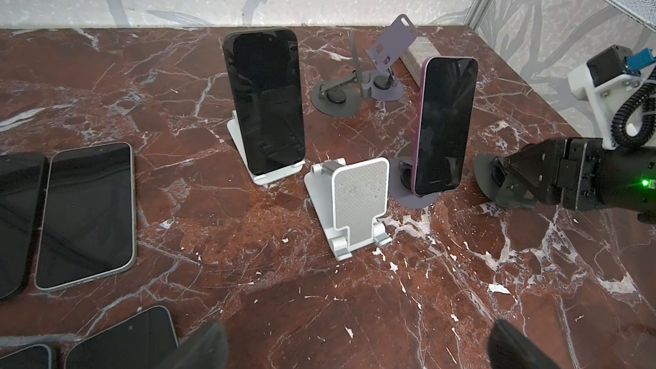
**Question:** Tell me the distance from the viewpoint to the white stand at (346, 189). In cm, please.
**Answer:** 27.6 cm

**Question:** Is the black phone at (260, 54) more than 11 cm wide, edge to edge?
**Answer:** No

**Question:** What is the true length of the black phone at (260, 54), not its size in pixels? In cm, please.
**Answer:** 14.3 cm

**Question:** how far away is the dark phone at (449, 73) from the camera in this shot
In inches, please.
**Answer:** 11.8 in

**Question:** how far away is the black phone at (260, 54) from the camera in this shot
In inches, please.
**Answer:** 10.5 in

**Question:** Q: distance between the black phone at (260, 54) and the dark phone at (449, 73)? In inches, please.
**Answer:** 7.6 in

